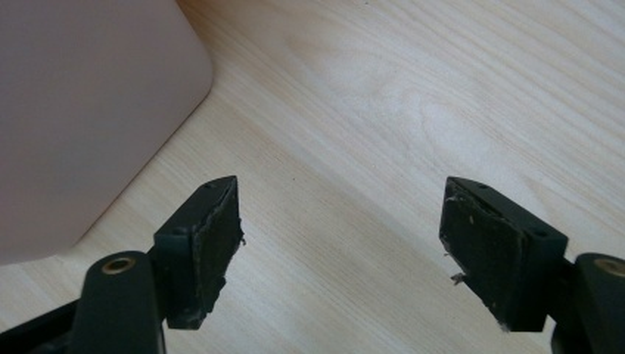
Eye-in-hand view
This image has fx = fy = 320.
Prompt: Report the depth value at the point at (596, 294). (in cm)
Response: 6 cm

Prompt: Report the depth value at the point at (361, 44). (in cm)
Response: 19 cm

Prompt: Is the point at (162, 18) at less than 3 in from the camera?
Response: nope

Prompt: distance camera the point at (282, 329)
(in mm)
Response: 170 mm

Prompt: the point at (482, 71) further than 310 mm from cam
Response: nope

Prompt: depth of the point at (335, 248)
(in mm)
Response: 175 mm

